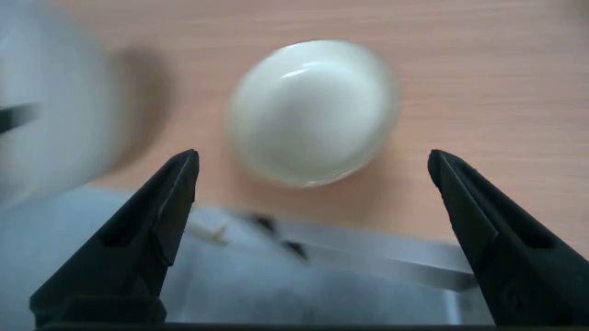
Tell me the distance from the viewpoint to the spot at column 295, row 210.
24 centimeters
is the camera less than 20 centimeters away from the spot at column 272, row 28
(Y/N)
N
What's the as-the-crow-flies distance from the spot at column 562, row 126 to the spot at column 464, row 142?
7 centimeters
How far into the scene is the spot at column 478, row 15, counting from the camera?
31 centimeters
